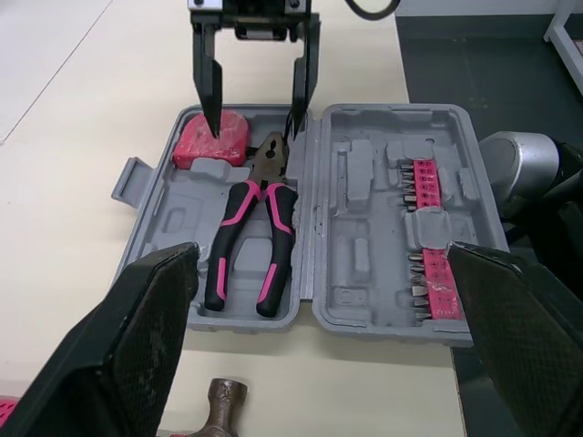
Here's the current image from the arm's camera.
The surface at [269, 374] or the surface at [123, 297]: which one is farther away from the camera?
=> The surface at [269, 374]
how about the surface at [240, 36], is it farther than 47cm from the camera
True or false?
=> False
From the camera's point of view, is the surface at [462, 196] more than 10cm away? True or false?
=> True
Does the surface at [418, 379] sit beyond the 40cm mark from the camera? True or false?
=> False
